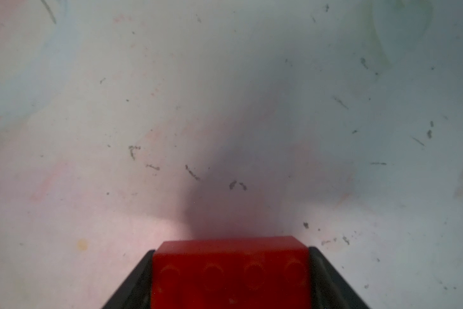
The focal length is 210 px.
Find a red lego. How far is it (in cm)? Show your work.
Pixel: (222, 278)
Opposite edges: (152, 277), (309, 277)
Span in pixels = 309 − 152 = 157 px
Actual span ≈ 5.7 cm
Distance = focal length × actual span / span in pixels = 210 × 5.7 / 157 = 7.6 cm
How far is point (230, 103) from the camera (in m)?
0.108
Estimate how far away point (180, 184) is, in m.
0.112
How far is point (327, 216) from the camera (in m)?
0.121
